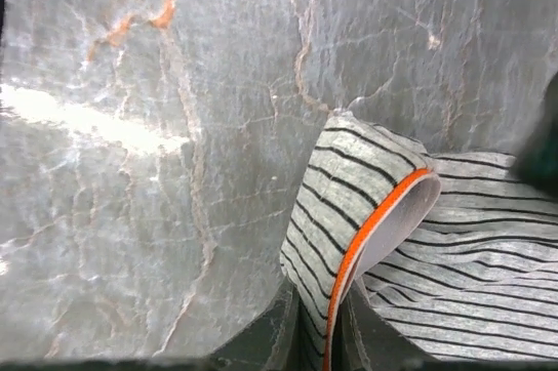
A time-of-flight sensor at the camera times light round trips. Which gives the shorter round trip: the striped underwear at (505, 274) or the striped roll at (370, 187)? the striped roll
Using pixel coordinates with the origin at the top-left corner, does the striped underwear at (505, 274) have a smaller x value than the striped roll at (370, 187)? no
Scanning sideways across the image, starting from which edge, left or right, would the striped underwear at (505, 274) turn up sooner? right
